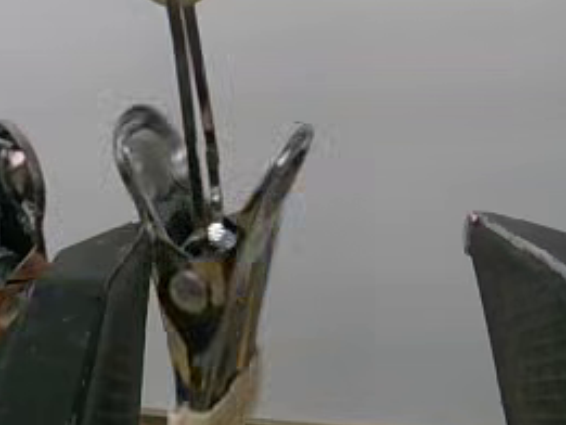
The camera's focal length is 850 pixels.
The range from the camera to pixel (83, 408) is 69 mm.
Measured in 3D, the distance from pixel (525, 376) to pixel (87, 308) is 46 mm.
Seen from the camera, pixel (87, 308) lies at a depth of 78 mm.
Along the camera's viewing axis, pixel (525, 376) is 92 mm out.
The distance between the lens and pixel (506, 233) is 97 mm.
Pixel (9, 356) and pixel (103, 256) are 18 mm apart.
